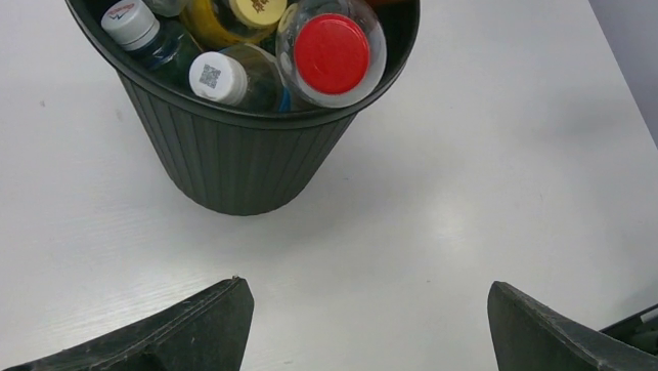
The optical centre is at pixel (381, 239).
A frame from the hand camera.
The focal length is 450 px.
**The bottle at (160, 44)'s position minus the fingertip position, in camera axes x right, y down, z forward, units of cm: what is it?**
-14.6, -14.8, 15.0

